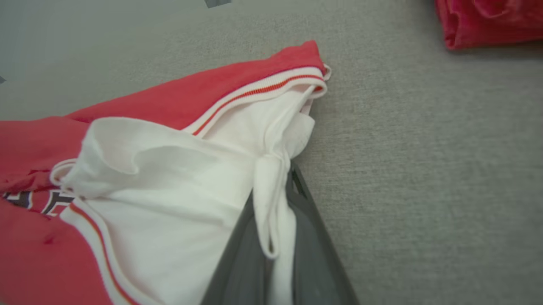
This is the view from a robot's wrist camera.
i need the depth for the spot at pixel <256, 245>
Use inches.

2.5 inches

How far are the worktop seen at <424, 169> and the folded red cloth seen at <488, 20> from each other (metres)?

0.097 metres

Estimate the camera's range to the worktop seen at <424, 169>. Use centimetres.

10.0 centimetres

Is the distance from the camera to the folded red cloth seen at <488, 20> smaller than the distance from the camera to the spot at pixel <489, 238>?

no

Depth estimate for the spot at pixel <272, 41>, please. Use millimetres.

189 millimetres

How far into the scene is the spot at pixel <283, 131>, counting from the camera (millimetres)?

100 millimetres

